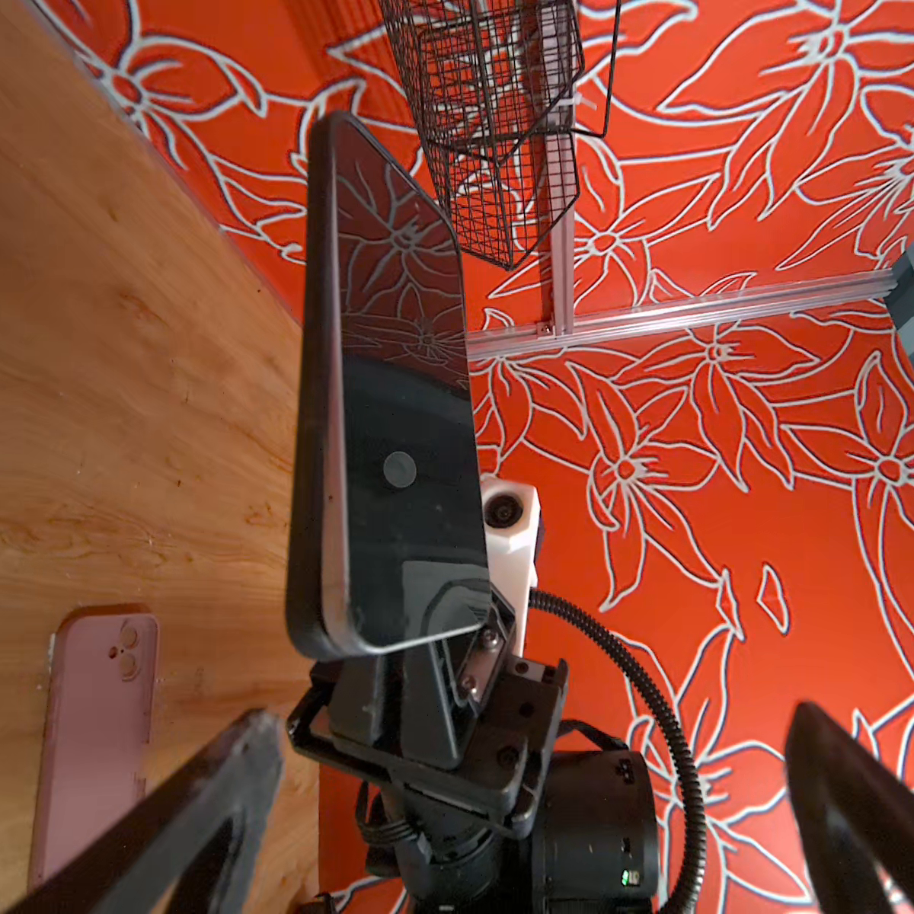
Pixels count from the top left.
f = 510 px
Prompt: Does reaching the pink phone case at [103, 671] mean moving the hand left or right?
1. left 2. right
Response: 1

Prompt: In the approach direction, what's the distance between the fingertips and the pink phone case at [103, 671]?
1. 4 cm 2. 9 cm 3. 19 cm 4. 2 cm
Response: 3

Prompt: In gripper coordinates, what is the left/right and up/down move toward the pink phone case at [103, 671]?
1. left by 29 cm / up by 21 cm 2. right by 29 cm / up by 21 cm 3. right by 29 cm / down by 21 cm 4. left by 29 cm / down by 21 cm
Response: 4

